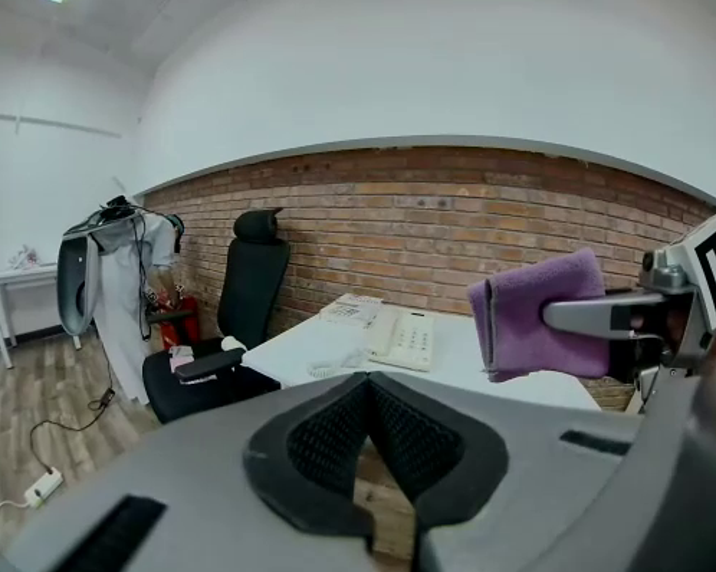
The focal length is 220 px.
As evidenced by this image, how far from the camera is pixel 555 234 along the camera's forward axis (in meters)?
0.657

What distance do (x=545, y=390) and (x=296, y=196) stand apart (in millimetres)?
1208

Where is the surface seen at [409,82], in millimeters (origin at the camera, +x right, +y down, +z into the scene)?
(193, -774, 615)

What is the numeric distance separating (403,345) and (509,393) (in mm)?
264

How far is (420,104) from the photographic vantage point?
0.623 meters

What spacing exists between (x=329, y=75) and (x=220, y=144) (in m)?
0.761

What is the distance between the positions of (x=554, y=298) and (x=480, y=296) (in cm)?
6.9

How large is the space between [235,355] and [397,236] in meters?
0.769

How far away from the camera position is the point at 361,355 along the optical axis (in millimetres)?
515

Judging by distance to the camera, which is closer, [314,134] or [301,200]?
[314,134]

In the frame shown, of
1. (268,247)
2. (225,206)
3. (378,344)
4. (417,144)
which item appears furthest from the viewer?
(225,206)

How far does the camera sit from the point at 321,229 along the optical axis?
1017 millimetres

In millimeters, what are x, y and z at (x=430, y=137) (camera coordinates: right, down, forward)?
(264, -539, 662)

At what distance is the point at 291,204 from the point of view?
1059mm

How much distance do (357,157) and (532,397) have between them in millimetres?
1048

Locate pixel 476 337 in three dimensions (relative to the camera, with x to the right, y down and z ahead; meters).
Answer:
(0.386, 0.172, 0.654)

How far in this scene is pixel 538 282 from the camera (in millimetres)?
160

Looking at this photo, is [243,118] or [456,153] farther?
[243,118]

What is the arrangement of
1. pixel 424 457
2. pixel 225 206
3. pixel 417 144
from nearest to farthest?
pixel 424 457 → pixel 417 144 → pixel 225 206

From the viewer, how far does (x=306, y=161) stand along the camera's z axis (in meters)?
0.981

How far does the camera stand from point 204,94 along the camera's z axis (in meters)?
1.024

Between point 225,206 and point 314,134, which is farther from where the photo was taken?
point 225,206

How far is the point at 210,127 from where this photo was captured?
3.381ft
